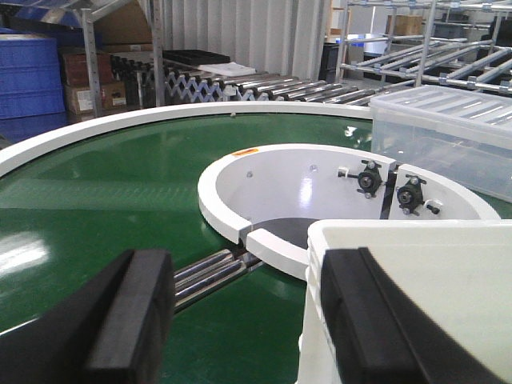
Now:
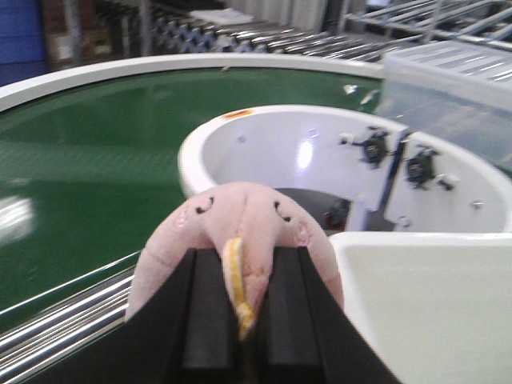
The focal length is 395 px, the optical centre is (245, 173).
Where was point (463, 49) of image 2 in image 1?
[443, 91]
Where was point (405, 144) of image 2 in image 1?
[396, 175]
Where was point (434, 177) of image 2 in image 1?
[423, 202]
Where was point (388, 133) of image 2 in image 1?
[379, 165]
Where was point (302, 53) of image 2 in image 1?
[302, 99]
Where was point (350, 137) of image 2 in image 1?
[346, 170]
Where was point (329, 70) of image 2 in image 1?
[327, 114]
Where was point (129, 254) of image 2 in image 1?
hidden
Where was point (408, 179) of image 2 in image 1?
[400, 205]
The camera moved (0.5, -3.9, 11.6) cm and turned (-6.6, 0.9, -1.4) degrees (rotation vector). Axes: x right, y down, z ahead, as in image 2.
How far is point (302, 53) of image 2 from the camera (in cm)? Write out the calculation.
In image 1: (302, 99)
Lens distortion: small
Without the rotation = (302, 99) rotated by (6.6, -0.9, 1.4) degrees = (300, 52)
Parallax in x = 300 - 302 = -2 px, too small to triangulate
Depth by eye ≈ 193.9 cm
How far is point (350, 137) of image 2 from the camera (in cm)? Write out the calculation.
In image 1: (346, 170)
Lens distortion: small
Without the rotation = (346, 170) rotated by (6.6, -0.9, 1.4) degrees = (341, 127)
Parallax in y = 127 - 137 = -10 px
Pixels from centre = 127 - 173 = -46 px
Depth = (focal length · move down - pixels from centre · move ahead) / parallax = (395 · (-3.9) - (-46) · 11.6) / (-10) = (-1540.5 - (-533.6)) / (-10) = -1006.9 / (-10) = 100.7 cm
